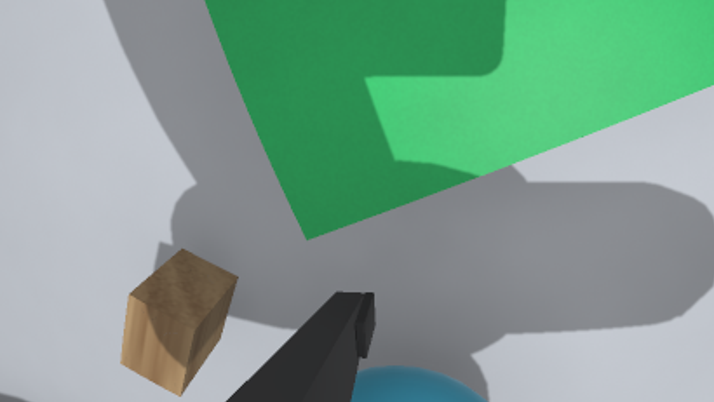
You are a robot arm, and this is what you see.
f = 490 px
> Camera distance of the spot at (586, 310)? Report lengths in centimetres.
The z-distance from the camera to the spot at (586, 310) is 12.9 centimetres.
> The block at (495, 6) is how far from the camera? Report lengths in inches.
The block at (495, 6) is at a depth of 2.9 inches.
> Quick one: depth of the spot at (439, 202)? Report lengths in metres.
Measured from the camera, the spot at (439, 202) is 0.126 metres away.
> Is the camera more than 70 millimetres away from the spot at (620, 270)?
Yes.
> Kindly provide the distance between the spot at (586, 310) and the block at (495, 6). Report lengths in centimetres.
The block at (495, 6) lies at a distance from the spot at (586, 310) of about 9.5 centimetres.
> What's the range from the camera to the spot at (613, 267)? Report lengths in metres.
The depth of the spot at (613, 267) is 0.123 metres.
